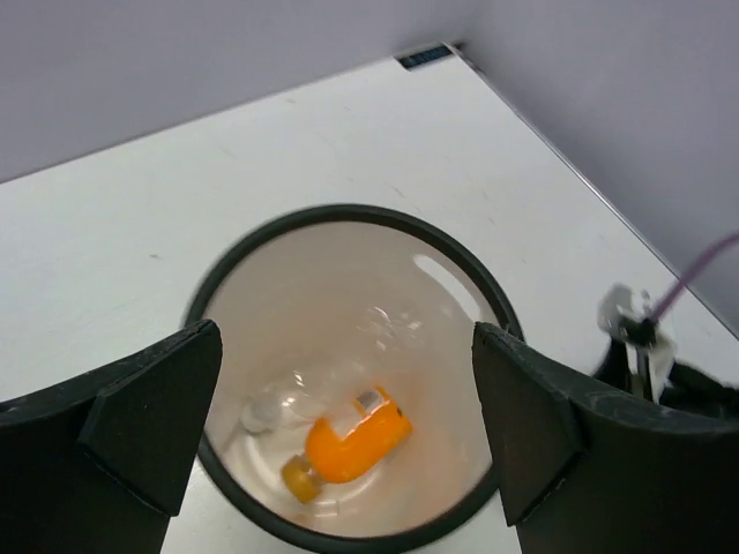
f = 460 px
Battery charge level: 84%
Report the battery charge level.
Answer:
The battery charge level is 84%.
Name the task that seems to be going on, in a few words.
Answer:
Picking items from a container
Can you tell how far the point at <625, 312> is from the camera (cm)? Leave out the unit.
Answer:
32.6
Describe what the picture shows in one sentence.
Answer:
Two dark gripper fingers are positioned over a round, dark-rimmed container on a white surface, with an orange object and some clear items inside it.
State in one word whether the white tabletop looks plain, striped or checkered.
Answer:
Plain
